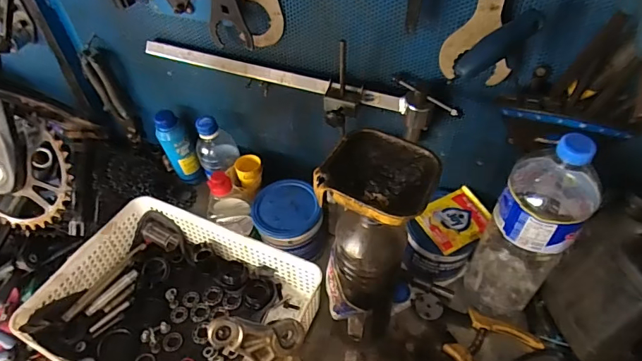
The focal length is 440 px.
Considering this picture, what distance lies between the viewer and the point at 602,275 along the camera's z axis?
1.693 feet

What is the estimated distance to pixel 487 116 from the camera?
537 millimetres

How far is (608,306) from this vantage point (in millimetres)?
508

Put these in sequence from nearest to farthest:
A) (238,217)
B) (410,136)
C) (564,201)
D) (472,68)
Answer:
(472,68) → (564,201) → (410,136) → (238,217)

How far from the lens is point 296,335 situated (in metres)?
0.41

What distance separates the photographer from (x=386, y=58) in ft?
1.72

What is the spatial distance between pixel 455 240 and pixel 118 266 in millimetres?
495

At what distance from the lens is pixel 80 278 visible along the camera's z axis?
613 millimetres

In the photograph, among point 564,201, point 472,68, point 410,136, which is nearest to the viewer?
point 472,68

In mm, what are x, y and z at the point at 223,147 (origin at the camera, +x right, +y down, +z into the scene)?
(-157, -54, 697)

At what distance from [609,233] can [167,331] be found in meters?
0.58

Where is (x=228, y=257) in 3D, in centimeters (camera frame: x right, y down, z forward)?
(-13.9, 11.7, 65.8)

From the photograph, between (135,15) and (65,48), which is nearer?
(135,15)

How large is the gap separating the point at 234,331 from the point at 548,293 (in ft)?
1.46

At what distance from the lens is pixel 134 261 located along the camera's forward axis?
0.66 metres

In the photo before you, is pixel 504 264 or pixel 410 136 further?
pixel 504 264

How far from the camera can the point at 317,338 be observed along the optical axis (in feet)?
2.02

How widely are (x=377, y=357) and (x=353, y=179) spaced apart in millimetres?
301

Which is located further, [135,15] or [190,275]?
[190,275]

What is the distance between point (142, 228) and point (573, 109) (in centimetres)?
60.7

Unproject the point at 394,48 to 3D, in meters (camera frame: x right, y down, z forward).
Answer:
(0.087, -0.157, 0.515)

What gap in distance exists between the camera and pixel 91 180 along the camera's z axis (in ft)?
1.65

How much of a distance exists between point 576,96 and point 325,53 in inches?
11.31
